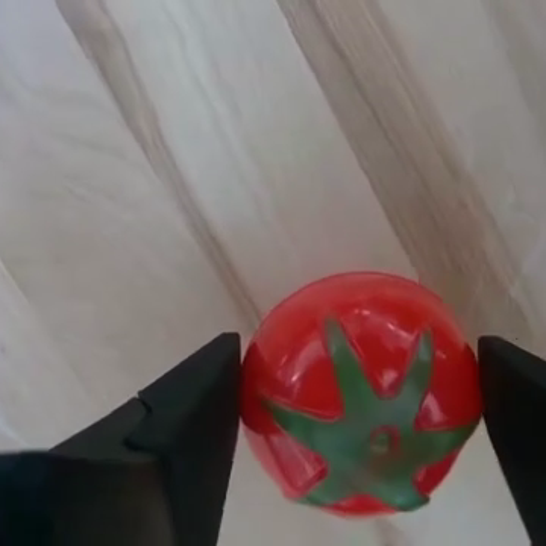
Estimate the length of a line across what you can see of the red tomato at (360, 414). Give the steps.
Physical span ≈ 5.0 cm
Edge pixels: (360, 272), (360, 516)
Span in the image = 516 − 272 = 244 px
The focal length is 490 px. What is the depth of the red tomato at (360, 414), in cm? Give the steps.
Distance = focal length × physical span ÷ span in the image = 490 × 5.0 ÷ 244 = 10.0 cm
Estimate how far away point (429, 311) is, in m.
0.101
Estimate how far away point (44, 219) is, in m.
0.123
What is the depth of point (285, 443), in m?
0.095
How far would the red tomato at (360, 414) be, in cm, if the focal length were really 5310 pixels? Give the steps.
Distance = focal length × physical span ÷ span in the image = 5310 × 5.0 ÷ 244 = 108.8 cm
